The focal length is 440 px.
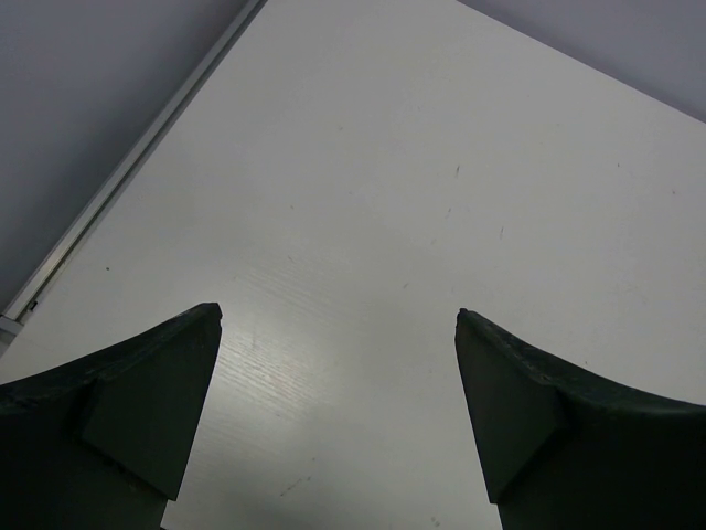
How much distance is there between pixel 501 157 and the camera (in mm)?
513

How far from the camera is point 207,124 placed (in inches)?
17.94

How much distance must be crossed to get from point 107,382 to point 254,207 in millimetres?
364

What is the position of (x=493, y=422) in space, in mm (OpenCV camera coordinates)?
(35, 38, 107)

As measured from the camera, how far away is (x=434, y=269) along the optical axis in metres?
0.448

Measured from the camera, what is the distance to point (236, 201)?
433 millimetres

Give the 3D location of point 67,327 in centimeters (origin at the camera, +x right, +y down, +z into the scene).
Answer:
(-24.4, 5.0, 36.6)

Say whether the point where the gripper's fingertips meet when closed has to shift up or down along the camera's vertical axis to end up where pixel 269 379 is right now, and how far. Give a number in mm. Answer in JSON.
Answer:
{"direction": "down", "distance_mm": 81}

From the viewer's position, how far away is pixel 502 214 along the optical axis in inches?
19.13

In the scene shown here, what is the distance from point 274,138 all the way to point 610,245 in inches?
15.83

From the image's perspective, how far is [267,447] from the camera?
1.195 ft

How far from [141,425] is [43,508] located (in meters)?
0.027

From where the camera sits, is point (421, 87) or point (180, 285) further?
point (421, 87)

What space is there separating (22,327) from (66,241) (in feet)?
0.276

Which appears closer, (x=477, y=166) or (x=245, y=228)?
(x=245, y=228)

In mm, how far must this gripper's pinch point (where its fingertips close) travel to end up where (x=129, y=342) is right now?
66

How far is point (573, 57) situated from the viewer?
1.975ft

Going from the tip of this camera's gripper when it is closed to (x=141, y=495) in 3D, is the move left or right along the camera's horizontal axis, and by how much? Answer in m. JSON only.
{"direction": "left", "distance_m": 0.042}

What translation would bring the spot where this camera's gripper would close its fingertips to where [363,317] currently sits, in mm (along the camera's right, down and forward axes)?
(16, 30, 268)

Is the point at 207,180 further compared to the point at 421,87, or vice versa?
the point at 421,87

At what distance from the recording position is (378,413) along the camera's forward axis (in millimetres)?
390

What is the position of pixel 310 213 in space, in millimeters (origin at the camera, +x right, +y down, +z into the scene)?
(-43, -56, 443)

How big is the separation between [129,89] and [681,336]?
2.123ft

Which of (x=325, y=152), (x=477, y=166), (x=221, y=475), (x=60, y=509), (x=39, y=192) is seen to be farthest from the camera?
(x=477, y=166)

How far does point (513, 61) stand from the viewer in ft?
1.876

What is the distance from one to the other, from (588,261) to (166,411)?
493 mm

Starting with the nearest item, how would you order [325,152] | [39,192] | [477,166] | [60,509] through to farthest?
[60,509] → [39,192] → [325,152] → [477,166]
